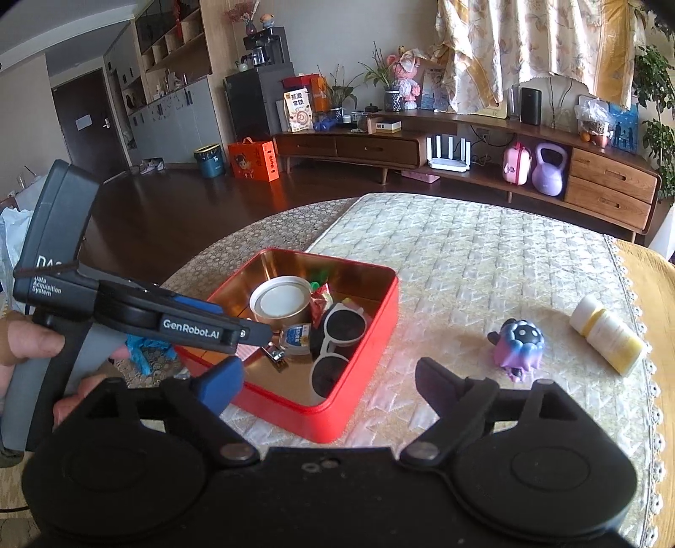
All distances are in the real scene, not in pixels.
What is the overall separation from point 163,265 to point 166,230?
0.50 meters

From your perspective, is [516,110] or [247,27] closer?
[516,110]

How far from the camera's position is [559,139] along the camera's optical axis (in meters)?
1.08

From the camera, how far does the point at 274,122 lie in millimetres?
2119

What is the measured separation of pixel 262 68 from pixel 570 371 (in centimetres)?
245.3

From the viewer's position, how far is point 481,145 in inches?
63.18

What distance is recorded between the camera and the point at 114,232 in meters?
2.19

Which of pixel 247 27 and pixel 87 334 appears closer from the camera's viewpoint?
pixel 87 334

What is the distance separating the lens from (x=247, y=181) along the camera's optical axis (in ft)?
7.78

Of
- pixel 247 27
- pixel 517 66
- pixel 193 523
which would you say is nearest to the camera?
pixel 193 523

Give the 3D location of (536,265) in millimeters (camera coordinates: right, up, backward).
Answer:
(302, 33, -391)

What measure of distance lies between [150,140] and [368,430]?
181.34 inches

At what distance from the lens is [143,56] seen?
8.481 feet

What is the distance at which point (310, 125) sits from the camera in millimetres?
2090

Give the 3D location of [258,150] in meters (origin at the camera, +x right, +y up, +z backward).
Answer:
(-0.536, 1.015, -2.134)

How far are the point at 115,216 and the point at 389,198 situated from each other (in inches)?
118.86

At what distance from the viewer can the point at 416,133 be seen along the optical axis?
5.294ft

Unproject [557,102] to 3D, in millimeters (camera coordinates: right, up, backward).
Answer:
(1248, 1024, -1164)

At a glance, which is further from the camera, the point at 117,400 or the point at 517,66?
the point at 517,66

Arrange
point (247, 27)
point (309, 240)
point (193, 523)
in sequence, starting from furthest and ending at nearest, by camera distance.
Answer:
point (247, 27) > point (309, 240) > point (193, 523)

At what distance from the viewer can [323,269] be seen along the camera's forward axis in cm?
37.4

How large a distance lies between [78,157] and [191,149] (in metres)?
2.51

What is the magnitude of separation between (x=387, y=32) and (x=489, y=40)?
0.67 meters
